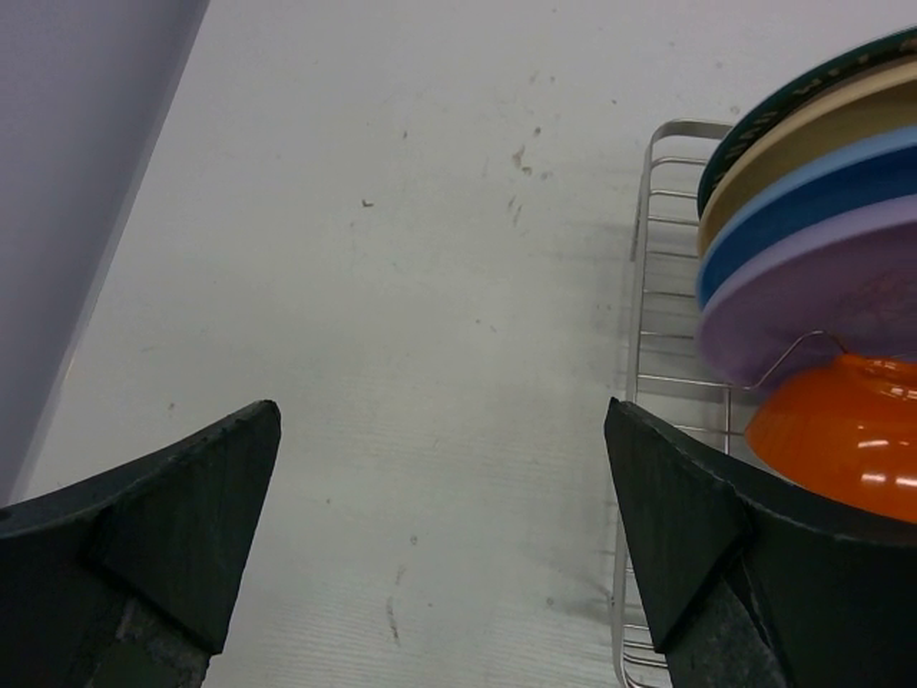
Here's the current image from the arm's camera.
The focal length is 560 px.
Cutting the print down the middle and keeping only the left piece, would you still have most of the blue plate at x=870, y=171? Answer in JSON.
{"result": "no"}
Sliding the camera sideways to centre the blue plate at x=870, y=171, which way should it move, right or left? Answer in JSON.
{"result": "right"}
